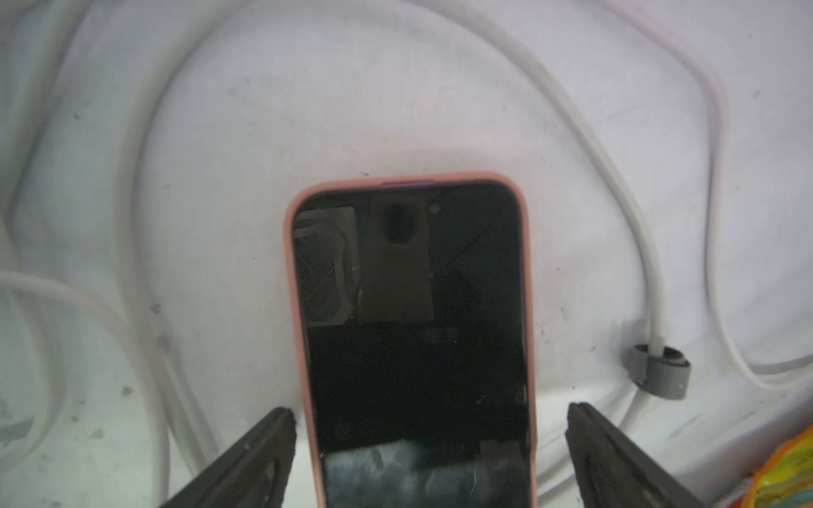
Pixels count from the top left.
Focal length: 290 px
Query: Vertical offset of the phone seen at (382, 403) w.r.t. gripper axis, end-effector frame.
Result: 8 mm up
Query: Give the lateral move that would center the gripper on the phone.
Result: 11 mm to the left
